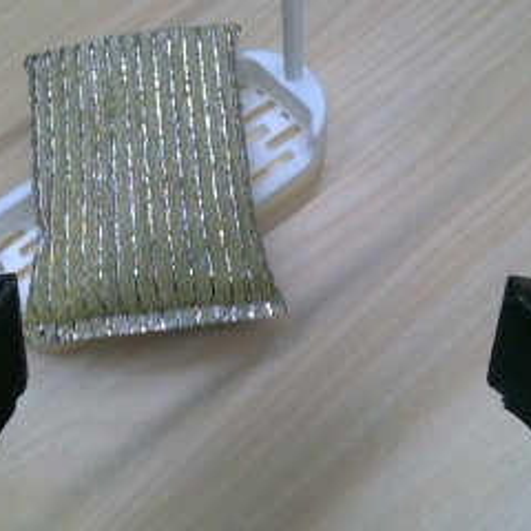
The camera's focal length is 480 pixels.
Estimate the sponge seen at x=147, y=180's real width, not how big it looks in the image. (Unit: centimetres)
8.3 centimetres
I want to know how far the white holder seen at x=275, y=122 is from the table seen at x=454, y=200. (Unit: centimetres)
8.1 centimetres
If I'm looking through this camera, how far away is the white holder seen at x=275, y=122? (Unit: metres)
0.205 metres
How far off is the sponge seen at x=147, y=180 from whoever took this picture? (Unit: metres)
0.183 metres
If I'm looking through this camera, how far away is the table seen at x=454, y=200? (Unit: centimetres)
19.6 centimetres
